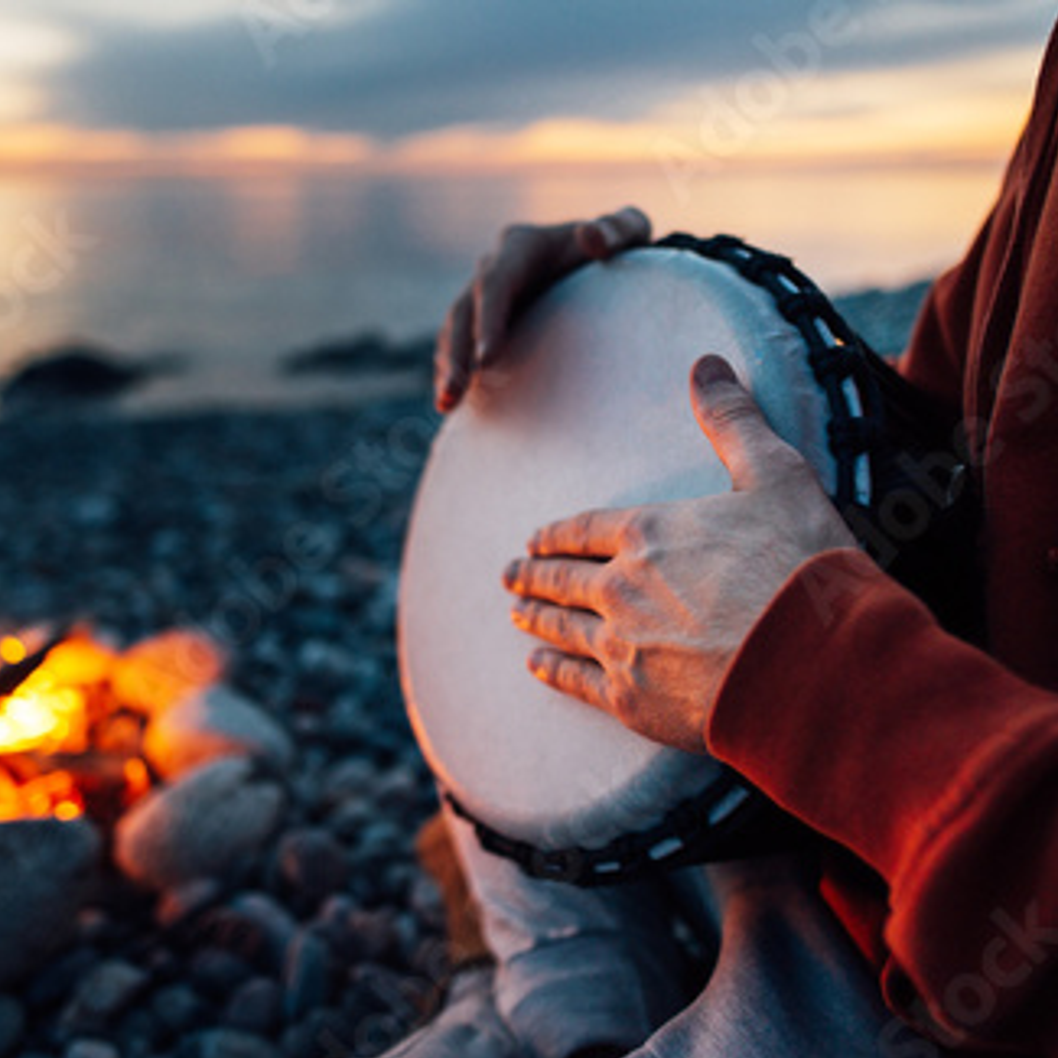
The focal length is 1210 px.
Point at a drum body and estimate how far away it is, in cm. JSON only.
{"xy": [551, 470], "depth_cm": 62.5}
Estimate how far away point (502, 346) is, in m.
0.689
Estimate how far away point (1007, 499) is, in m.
0.479
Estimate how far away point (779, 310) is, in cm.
52.6
